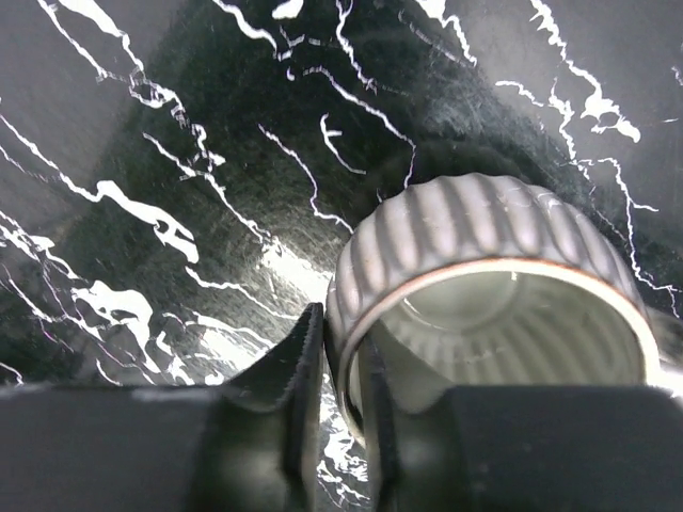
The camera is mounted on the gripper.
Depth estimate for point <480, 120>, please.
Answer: It's roughly 15.9 cm from the lens.
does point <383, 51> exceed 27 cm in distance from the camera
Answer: nope
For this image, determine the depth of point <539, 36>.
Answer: That's 14.6 cm.
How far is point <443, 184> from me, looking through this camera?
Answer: Around 12.5 cm.
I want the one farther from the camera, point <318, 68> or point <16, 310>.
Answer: I'd go with point <16, 310>.
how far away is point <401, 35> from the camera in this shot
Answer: The camera is 14.9 cm from point <401, 35>.
